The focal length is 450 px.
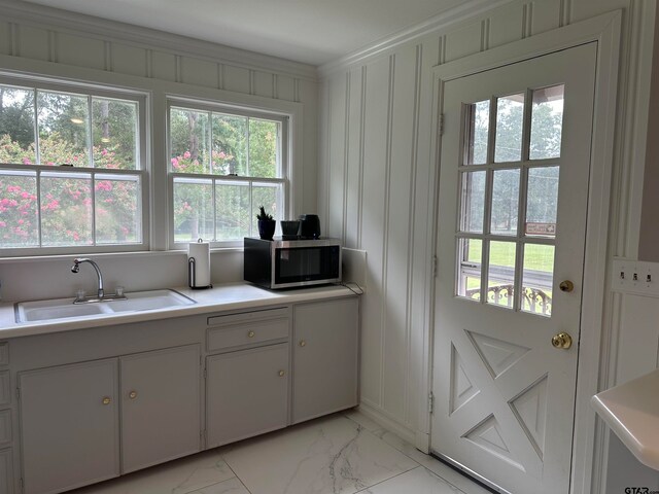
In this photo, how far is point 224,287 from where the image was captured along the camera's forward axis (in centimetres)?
288

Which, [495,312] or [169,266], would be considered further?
[169,266]

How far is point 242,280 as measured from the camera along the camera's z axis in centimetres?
311

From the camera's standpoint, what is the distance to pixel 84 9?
2367 millimetres

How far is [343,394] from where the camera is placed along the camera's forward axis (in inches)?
117

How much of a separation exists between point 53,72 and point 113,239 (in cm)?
95

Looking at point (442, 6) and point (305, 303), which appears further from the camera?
point (305, 303)

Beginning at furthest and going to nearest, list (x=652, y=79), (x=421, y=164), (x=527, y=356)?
(x=421, y=164)
(x=527, y=356)
(x=652, y=79)

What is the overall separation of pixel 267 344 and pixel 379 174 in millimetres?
1233

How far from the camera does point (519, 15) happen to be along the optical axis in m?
2.02

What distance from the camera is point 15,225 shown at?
2.42 metres

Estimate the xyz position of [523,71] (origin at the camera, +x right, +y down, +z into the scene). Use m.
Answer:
(0.86, -0.78, 2.01)

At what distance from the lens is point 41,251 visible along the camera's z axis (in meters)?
2.46

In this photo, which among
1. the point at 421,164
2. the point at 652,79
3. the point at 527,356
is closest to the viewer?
the point at 652,79

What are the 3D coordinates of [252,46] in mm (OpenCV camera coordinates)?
(-490, -1279, 2883)

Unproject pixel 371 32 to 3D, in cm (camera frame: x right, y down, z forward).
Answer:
(24, -124, 260)

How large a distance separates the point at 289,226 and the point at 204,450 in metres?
1.40

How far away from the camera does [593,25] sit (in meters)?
1.74

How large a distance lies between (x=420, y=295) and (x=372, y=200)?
70cm

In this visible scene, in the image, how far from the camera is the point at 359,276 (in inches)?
118

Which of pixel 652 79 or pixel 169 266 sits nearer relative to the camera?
pixel 652 79

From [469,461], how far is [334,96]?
8.00 feet

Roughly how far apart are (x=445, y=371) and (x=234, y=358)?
1.16 metres
